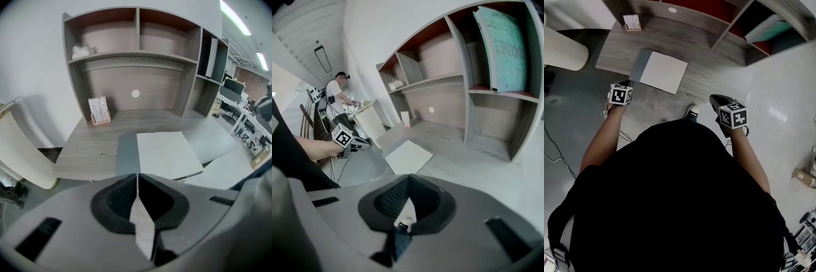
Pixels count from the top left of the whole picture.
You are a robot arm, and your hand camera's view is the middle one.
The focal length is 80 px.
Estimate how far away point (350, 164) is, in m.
1.351
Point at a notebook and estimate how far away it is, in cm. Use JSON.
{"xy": [408, 155], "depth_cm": 46.2}
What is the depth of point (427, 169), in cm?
35.8
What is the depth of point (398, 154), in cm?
50.6
